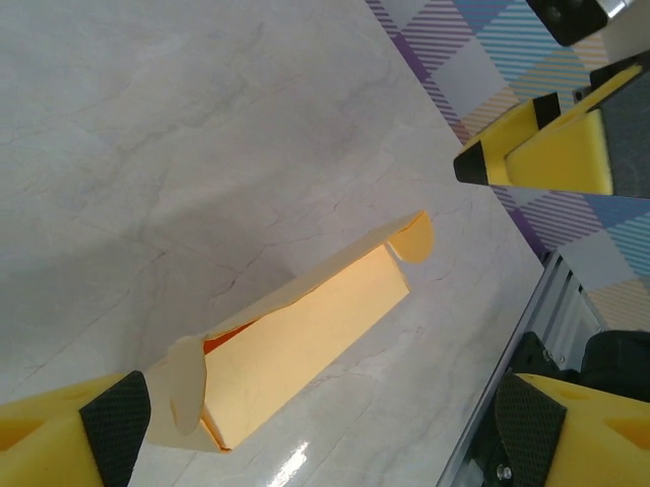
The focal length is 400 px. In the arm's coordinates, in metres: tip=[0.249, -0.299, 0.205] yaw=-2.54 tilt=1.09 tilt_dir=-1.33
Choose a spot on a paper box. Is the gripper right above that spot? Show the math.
Paper box: pixel (219, 383)
Spot straight below the gripper: (202, 425)
Error right in the image: about 0.004 m
Error up in the image: about 0.016 m
Image right, in the arm's axes = (cos(yaw), sin(yaw)) = (cos(-2.54), sin(-2.54)) = (-0.824, -0.566)
Image up, in the arm's axes = (-sin(yaw), cos(yaw)) = (0.566, -0.824)
Move = error right * image right + error up * image up = 0.004 * (-0.824, -0.566) + 0.016 * (0.566, -0.824) = (0.006, -0.015) m
Goal = tip + move = (0.249, -0.299) + (0.006, -0.015) = (0.255, -0.314) m
Length of the move = sqrt(0.006^2 + (-0.015)^2) = 0.016 m
Lined up (within 0.02 m)? 0.016 < 0.02, so yes
